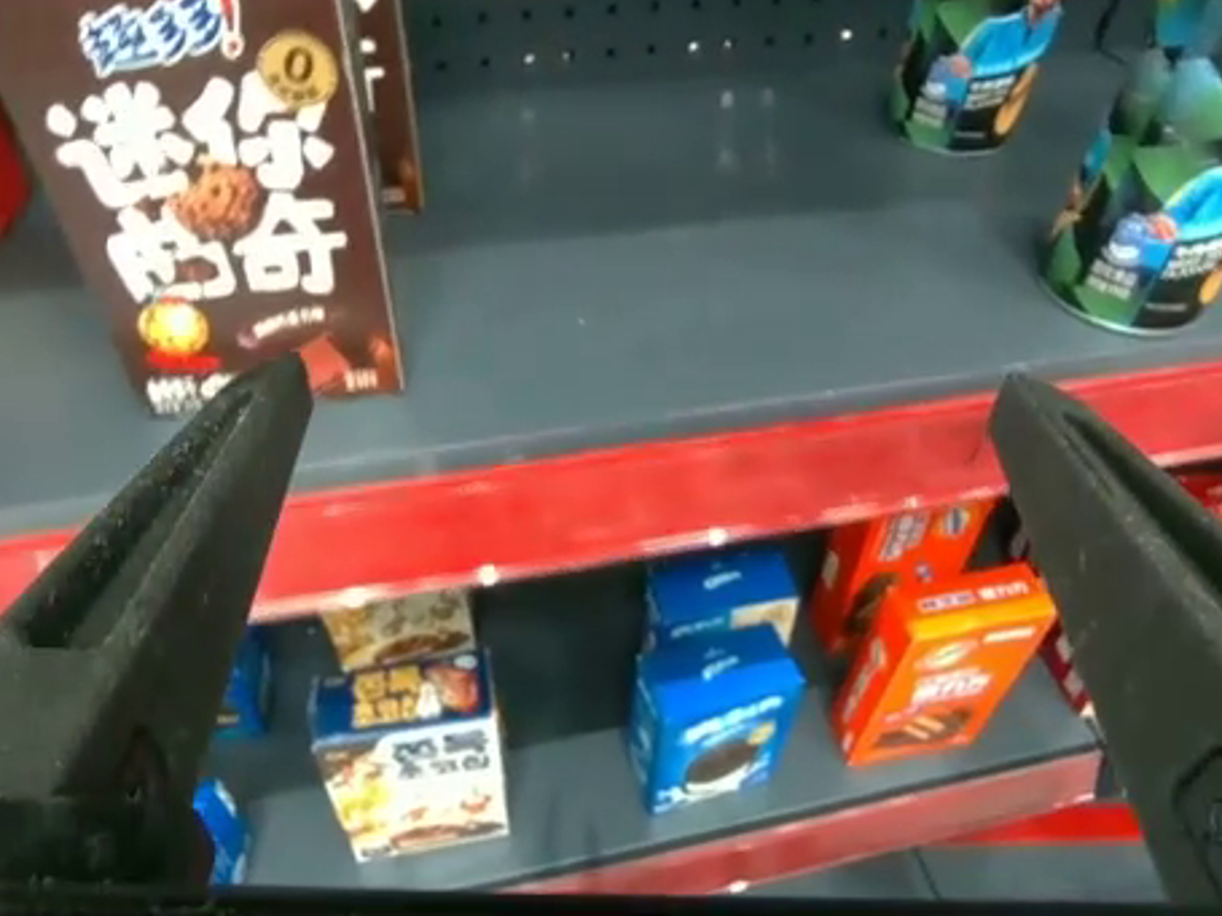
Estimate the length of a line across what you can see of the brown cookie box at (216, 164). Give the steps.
Actual size ≈ 9.4 cm
Endpoints: (44, 186), (369, 146)
Size in the image = √((369 - 44)² + (186 - 146)²) = 327 px
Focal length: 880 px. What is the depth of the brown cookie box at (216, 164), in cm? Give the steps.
Depth = focal length · actual size / size in the image = 880 · 9.4 / 327 = 25.3 cm
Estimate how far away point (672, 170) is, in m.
0.44
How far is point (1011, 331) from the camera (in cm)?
35.6
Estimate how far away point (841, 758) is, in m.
0.67
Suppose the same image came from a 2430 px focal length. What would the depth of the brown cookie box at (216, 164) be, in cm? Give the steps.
Depth = focal length · actual size / size in the image = 2430 · 9.4 / 327 = 69.9 cm
